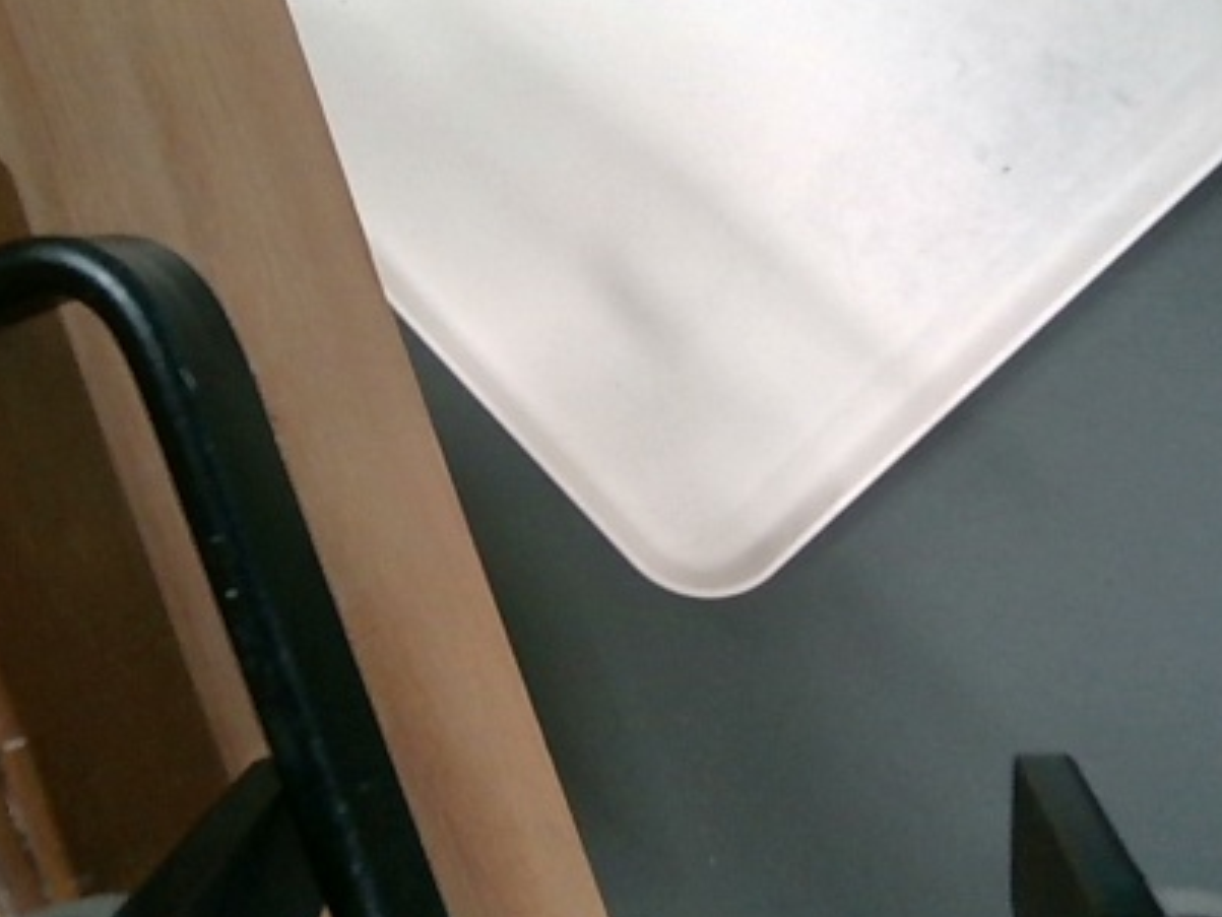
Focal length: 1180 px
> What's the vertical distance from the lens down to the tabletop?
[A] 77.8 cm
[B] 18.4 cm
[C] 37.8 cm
C
